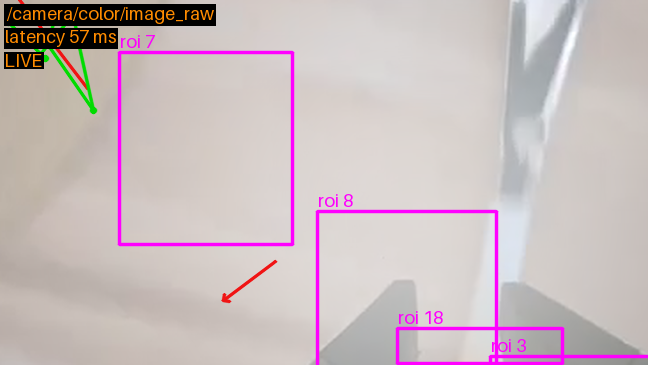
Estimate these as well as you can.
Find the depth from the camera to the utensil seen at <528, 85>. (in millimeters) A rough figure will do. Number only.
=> 131
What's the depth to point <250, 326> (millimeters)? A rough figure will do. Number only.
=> 167
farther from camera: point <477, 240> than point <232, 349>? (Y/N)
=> N
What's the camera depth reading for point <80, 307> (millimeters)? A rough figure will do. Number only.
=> 178
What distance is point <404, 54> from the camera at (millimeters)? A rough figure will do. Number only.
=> 137
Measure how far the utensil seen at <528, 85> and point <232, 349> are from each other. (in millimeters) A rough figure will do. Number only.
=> 111
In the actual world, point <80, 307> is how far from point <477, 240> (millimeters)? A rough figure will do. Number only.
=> 117
